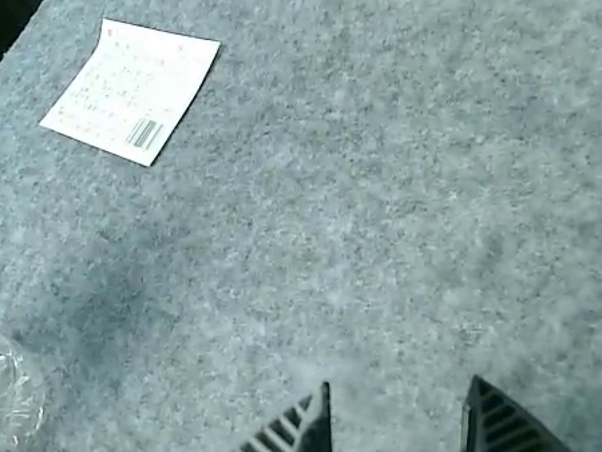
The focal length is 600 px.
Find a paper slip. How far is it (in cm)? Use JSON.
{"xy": [131, 90], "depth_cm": 28.2}
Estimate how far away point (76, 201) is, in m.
0.272
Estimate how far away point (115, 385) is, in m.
0.229
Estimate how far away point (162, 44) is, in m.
0.283
